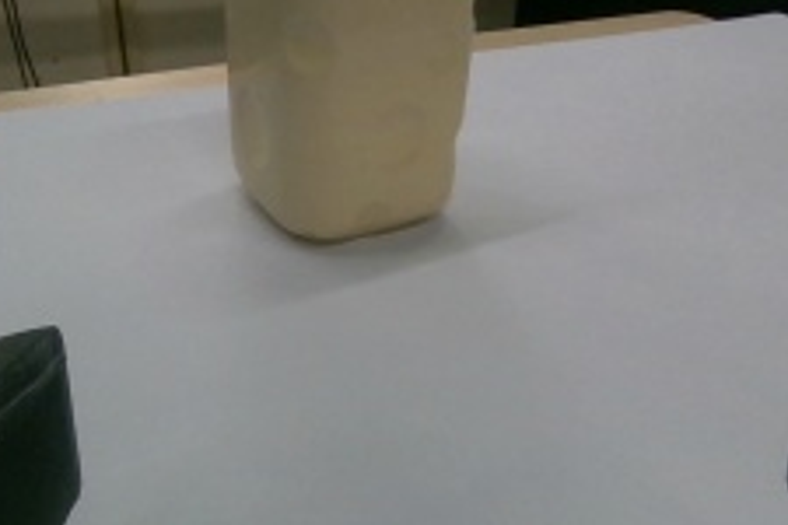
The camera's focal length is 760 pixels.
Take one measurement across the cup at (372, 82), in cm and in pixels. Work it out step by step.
True size ≈ 9.6 cm
Opposite edges: (229, 82), (467, 82)
Size in pixels = 467 - 229 = 238 px
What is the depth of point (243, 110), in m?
0.311
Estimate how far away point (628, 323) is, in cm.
28.0
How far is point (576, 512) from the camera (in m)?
0.207
